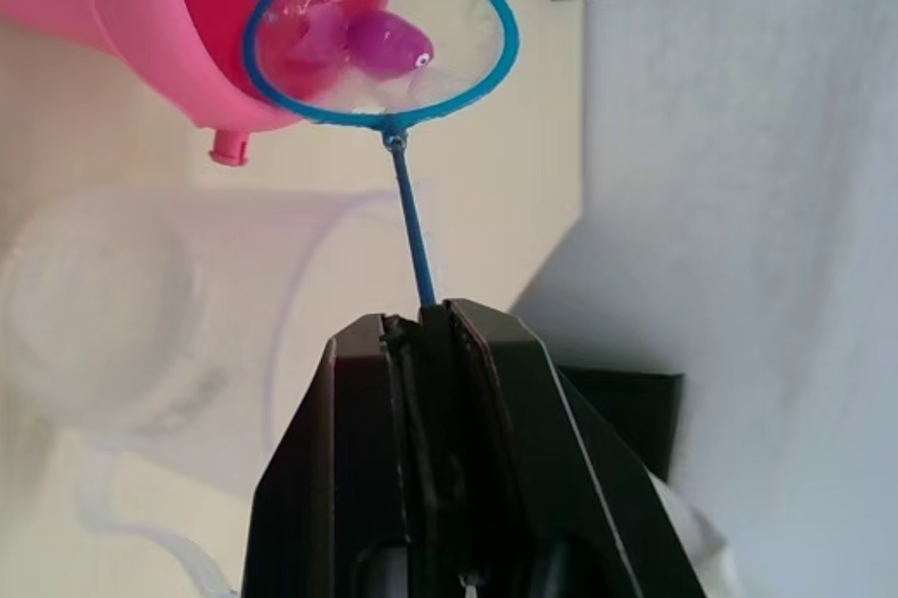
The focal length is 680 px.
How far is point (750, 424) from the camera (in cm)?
83.2
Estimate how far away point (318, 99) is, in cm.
18.3
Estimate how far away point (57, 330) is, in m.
0.22
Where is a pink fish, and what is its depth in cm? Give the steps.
Pixel: (388, 40)
Edge pixels: (359, 67), (372, 10)
Apparent span = sqrt((372 - 359)^2 + (67 - 10)^2) = 58 px
Actual span: about 1.5 cm
Depth = focal length * actual span / apparent span = 680 * 1.5 / 58 = 17.6 cm
